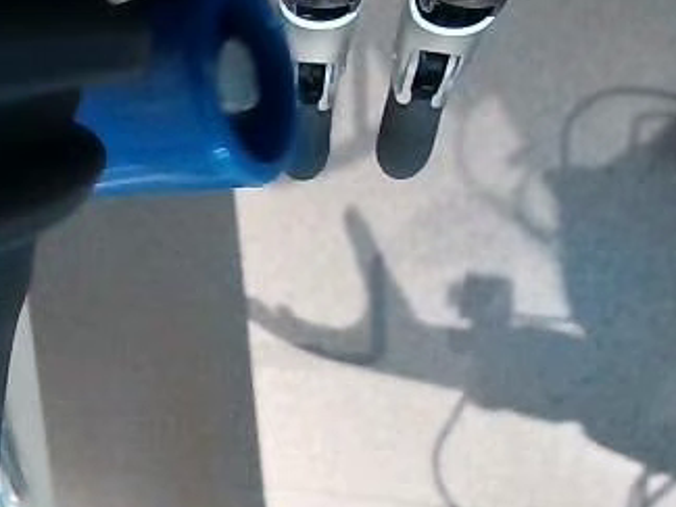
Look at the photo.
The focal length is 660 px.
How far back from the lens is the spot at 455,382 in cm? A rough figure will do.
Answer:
52
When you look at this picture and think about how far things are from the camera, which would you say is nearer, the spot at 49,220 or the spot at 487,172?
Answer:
spot at 49,220
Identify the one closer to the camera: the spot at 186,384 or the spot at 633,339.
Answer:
spot at 633,339
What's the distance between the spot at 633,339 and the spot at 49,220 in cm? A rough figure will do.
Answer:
48
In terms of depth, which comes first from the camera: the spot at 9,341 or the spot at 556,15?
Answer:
spot at 9,341
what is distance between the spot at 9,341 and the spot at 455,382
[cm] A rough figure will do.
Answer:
47
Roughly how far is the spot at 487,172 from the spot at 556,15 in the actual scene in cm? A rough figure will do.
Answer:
11
